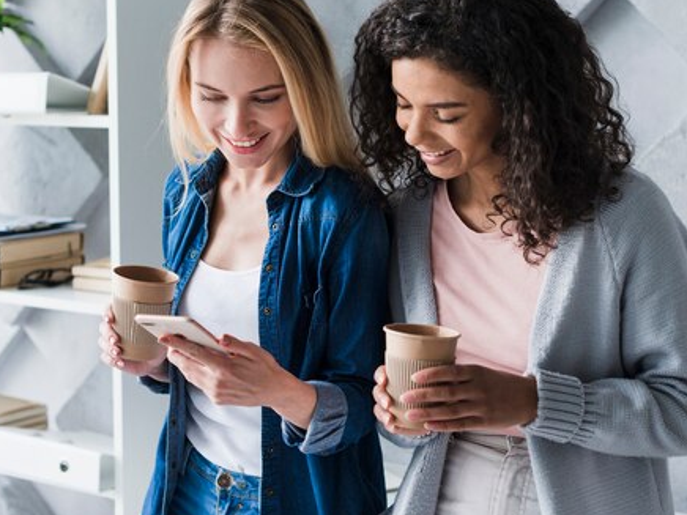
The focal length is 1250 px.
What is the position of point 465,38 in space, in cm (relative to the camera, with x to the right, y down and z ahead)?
(14, -25, 144)

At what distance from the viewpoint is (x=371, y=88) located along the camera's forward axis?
5.29 feet

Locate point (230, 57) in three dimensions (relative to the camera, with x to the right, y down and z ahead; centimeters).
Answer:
(-15, -26, 162)

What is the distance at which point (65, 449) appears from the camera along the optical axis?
2.32m

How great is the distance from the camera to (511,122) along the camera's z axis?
146 cm

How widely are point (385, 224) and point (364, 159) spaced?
10cm

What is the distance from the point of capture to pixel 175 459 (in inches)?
68.3

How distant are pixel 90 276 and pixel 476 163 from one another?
1.10 m

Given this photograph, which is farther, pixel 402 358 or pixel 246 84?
pixel 246 84

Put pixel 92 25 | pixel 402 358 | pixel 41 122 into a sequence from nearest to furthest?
pixel 402 358 → pixel 41 122 → pixel 92 25

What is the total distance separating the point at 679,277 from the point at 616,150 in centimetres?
18

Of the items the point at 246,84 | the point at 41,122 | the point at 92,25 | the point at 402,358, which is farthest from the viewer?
the point at 92,25

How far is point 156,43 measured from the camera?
223cm

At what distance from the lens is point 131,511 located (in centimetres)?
230

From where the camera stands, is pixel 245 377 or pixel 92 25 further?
pixel 92 25

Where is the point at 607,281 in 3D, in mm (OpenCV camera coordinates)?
(310, 28, 1461)

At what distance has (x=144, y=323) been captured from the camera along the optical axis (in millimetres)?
1502

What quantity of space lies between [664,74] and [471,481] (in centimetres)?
89

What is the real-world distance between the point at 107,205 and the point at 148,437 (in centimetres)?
67

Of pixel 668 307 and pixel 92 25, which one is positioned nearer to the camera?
pixel 668 307

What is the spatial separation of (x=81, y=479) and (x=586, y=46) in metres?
1.29

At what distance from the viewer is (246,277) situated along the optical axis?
1.68m

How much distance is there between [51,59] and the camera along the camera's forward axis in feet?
9.14
